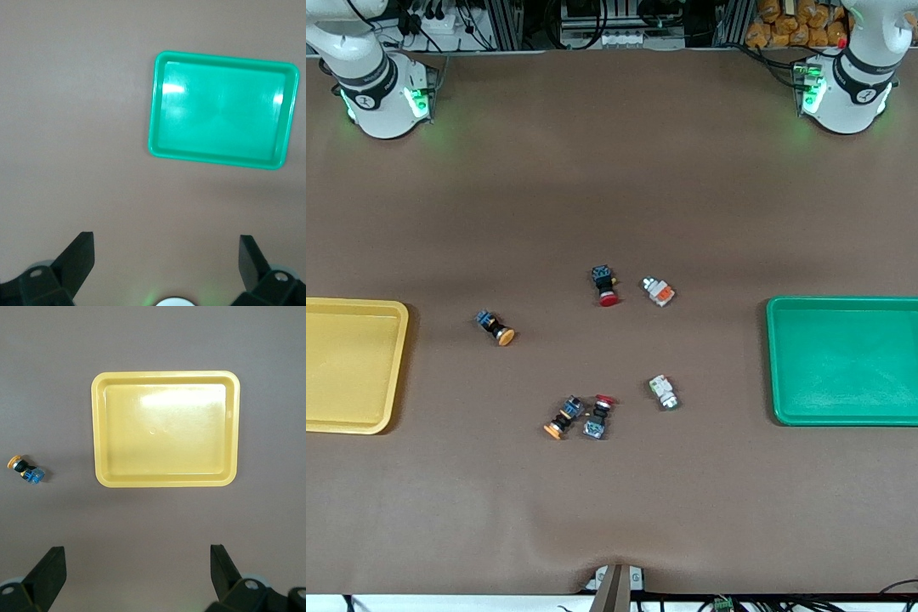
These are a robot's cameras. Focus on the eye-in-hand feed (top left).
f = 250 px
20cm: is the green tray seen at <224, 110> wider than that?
yes
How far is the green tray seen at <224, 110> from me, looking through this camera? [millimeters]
about 612mm
